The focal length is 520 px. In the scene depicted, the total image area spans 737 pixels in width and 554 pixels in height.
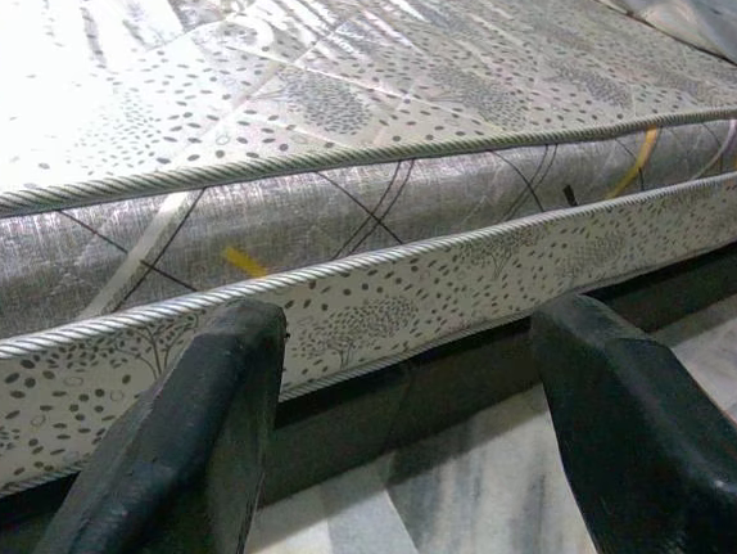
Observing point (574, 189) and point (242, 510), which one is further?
point (574, 189)

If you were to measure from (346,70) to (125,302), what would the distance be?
0.889 ft

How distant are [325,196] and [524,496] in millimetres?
514

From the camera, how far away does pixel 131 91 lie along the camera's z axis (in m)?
0.36

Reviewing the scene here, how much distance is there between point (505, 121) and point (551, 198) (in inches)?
2.95

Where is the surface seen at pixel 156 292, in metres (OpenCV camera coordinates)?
(-0.119, 0.009, 0.295)

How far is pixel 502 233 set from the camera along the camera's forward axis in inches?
16.45

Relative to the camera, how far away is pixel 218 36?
450 mm

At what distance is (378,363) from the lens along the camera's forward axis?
1.550ft

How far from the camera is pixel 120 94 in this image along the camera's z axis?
0.35m

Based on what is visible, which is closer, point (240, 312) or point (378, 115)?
point (240, 312)

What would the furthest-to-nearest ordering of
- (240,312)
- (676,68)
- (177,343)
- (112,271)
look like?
(676,68), (177,343), (112,271), (240,312)

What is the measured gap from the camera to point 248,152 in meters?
0.33

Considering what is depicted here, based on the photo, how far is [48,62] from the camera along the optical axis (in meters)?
0.37

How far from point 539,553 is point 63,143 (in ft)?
2.08

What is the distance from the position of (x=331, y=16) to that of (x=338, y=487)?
1.697ft

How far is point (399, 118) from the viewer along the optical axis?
0.40 m

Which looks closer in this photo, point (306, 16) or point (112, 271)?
point (112, 271)

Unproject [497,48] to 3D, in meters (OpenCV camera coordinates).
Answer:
(0.138, -0.244, 0.560)

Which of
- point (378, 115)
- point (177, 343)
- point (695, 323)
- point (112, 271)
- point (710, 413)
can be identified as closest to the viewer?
point (710, 413)

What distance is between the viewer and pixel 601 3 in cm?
83.0

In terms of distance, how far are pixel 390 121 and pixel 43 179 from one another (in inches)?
9.11

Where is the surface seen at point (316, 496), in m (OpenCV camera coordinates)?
(-0.059, 0.251, 0.595)
